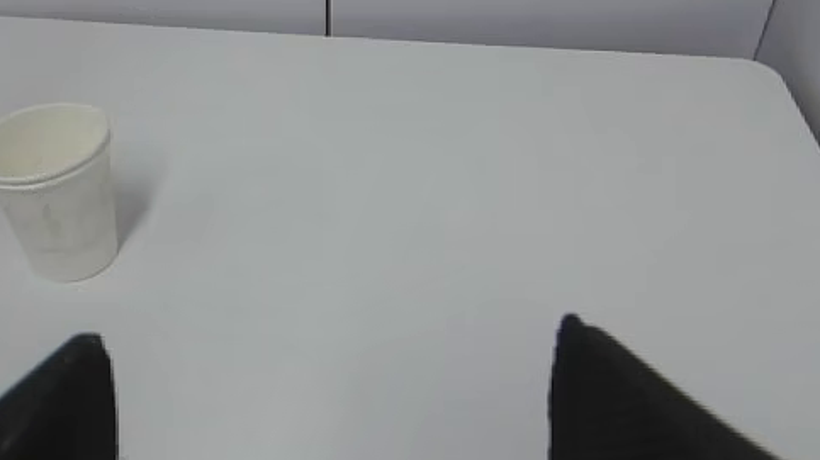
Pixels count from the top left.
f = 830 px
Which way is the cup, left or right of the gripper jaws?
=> Left.
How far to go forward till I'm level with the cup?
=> 37.6 centimetres.
